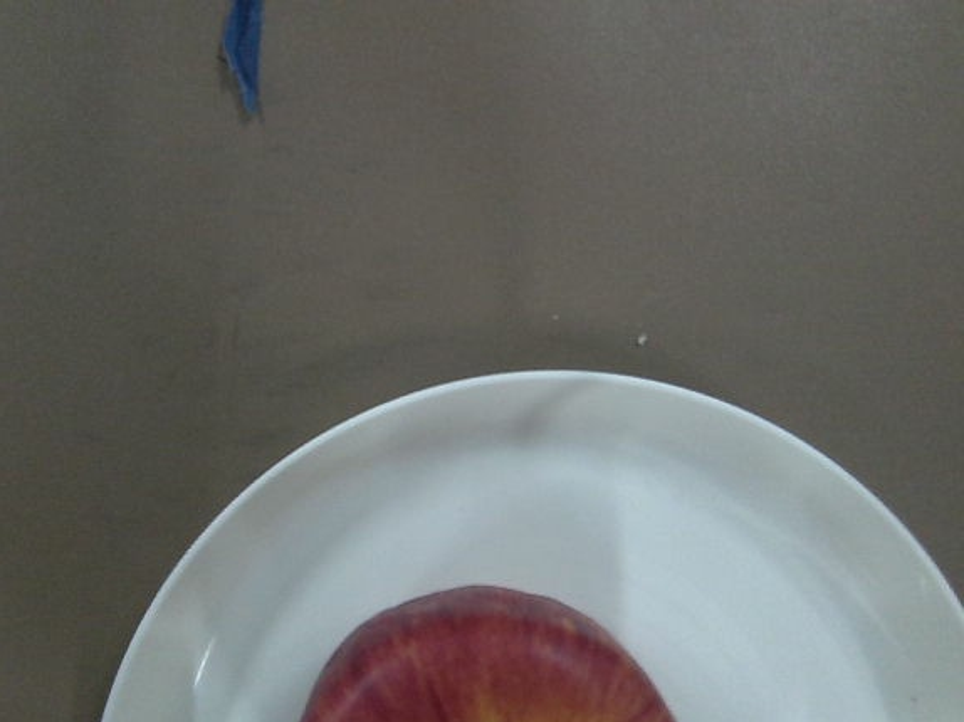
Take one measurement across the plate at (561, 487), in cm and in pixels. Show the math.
Real size ≈ 15.7 cm
Opposite edges: (162, 588), (948, 588)
Apparent size = 948 - 162 = 786 px
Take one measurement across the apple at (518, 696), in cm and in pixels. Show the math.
Real size ≈ 5.7 cm
Opposite edges: (313, 696), (657, 696)
Apparent size = 657 - 313 = 344 px
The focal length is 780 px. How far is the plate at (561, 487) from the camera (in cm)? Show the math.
Distance from the camera = focal length * real size / apparent size = 780 * 15.7 / 786 = 15.6 cm
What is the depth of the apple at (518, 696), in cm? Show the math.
Distance from the camera = focal length * real size / apparent size = 780 * 5.7 / 344 = 12.9 cm
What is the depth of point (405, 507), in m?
0.166
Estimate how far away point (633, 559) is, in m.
0.168
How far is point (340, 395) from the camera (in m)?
0.176
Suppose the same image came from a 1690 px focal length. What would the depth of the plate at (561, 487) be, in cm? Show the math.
Distance from the camera = focal length * real size / apparent size = 1690 * 15.7 / 786 = 33.8 cm
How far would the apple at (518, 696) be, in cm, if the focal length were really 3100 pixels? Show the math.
Distance from the camera = focal length * real size / apparent size = 3100 * 5.7 / 344 = 51.4 cm
